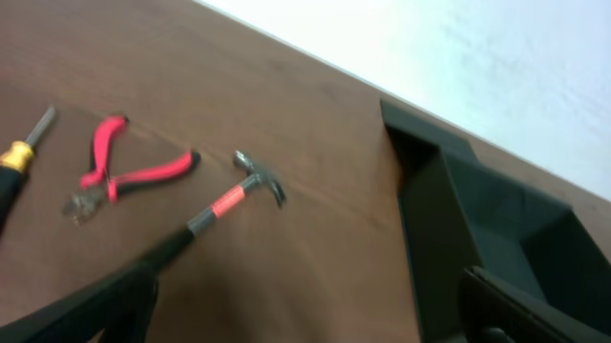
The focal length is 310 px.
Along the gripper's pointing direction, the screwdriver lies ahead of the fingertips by 0.116m.
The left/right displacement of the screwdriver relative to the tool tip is 0.193m to the left.
